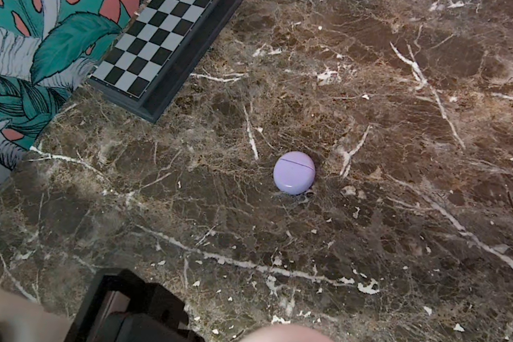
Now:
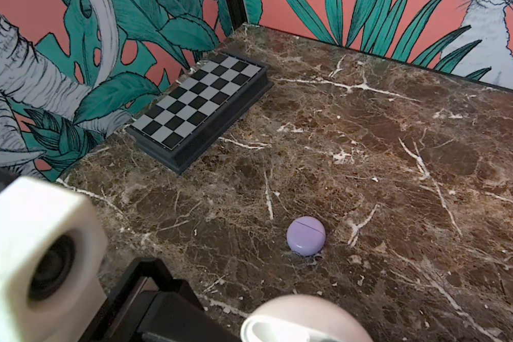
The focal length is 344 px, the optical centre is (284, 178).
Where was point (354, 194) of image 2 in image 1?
[343, 118]
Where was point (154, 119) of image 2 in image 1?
[115, 65]
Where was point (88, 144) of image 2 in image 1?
[56, 103]
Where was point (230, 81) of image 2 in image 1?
[192, 3]
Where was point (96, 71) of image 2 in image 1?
[41, 18]
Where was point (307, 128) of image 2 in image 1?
[286, 47]
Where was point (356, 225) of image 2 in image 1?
[348, 152]
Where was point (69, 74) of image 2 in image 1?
[10, 28]
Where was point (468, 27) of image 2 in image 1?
out of view
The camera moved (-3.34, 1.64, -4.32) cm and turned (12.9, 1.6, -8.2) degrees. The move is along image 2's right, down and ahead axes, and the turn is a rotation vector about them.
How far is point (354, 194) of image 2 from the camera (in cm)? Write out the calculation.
Match in image 1: (343, 118)
Lens distortion: small
Corrected for the turn = (343, 118) rotated by (-12.9, -1.6, 8.2) degrees = (335, 204)
Parallax in x = 335 - 354 = -19 px
Pixels from centre = 335 - 284 = 51 px
Depth = (focal length * move right - pixels from centre * move ahead) / parallax = (344 * (-3.34) - 51 * (-4.32)) / (-19) = (-1148.96 - (-220.32)) / (-19) = -928.64 / (-19) = 48.9 cm
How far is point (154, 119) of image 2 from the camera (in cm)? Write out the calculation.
Match in image 1: (115, 65)
Lens distortion: small, but non-square pixels can throw off triangulation
Depth by eye: about 58.8 cm
